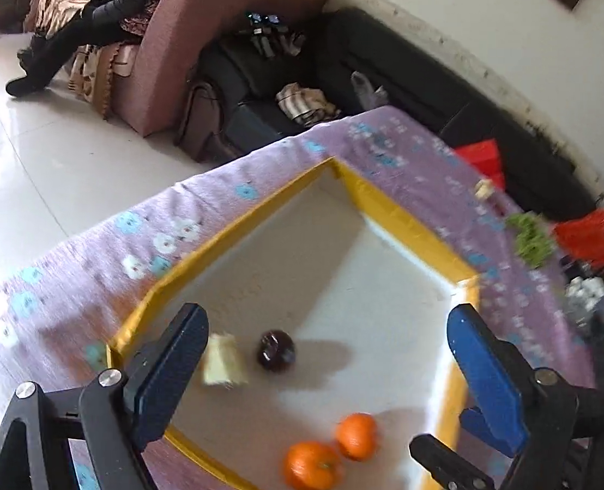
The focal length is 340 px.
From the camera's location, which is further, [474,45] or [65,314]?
[474,45]

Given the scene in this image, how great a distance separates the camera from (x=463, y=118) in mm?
1357

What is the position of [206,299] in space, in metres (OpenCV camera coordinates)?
(-0.071, 0.041, 0.240)

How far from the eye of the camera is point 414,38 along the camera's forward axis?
1463 mm

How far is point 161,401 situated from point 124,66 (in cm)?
154.1

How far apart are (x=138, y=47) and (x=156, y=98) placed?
0.250 metres

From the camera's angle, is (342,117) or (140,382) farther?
(342,117)

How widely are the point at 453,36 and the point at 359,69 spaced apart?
0.570 metres

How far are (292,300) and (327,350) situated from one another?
2.03 inches

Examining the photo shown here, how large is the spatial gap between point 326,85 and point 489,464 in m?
1.502

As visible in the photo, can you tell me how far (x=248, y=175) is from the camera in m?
0.347

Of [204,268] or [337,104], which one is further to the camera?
[337,104]

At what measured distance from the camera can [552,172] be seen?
4.232 feet

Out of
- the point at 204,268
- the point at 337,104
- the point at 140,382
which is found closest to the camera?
the point at 140,382

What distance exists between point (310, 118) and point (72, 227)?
96.9 centimetres

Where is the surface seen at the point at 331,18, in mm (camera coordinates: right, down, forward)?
(128, -1130, 1397)

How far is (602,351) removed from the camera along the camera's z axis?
435 mm

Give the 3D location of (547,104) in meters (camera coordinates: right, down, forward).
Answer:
(1.285, -0.718, 1.297)

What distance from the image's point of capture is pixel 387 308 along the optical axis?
32.1 cm

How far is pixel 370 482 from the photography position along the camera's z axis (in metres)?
0.198

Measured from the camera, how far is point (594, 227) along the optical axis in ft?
3.185

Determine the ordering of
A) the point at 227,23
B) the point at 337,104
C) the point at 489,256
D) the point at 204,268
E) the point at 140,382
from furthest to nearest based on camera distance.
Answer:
the point at 337,104 → the point at 227,23 → the point at 489,256 → the point at 204,268 → the point at 140,382

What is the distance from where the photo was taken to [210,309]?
237mm
